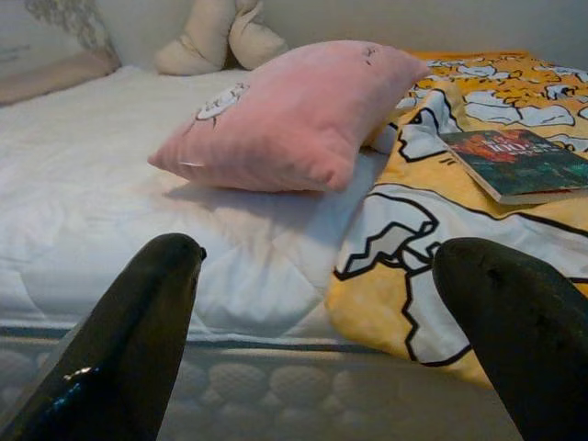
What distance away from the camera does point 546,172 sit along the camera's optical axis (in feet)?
1.409

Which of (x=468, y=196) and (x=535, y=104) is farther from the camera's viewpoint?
(x=535, y=104)

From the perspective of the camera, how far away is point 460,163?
1.530 ft

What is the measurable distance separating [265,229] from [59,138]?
56.1 cm

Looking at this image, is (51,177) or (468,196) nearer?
(468,196)

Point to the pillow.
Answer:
(289, 114)

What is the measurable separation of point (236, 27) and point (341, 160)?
110.4cm

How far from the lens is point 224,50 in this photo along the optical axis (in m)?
1.309

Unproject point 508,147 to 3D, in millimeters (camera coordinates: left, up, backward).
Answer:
(-290, 95, -504)

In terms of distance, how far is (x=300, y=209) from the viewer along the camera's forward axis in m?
0.453

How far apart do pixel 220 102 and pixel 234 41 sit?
95.7cm

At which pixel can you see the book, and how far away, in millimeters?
(519, 161), 461 millimeters

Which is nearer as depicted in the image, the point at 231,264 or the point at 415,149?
the point at 231,264

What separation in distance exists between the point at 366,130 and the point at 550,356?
41.3 centimetres

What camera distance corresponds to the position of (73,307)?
1.322ft

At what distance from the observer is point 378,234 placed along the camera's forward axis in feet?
1.252

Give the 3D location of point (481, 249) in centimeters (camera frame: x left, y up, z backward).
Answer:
(-4.3, -0.7, -8.6)

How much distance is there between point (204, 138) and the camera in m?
0.426

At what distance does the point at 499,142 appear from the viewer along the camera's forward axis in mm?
521
